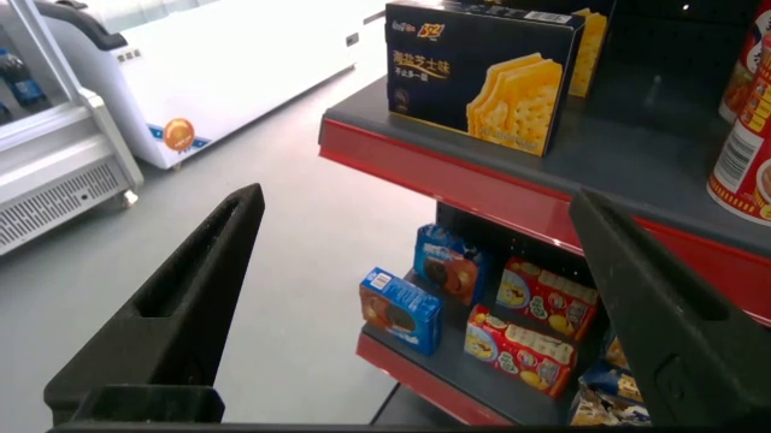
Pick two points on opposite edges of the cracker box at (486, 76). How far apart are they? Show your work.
Physical size ≈ 15.5 cm
Edge pixels: (386, 65), (567, 86)
Apparent size = √((567 − 386)² + (86 − 65)²) = 182 px
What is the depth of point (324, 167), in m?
1.785
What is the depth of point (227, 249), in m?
0.103
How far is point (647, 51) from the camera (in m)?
0.449
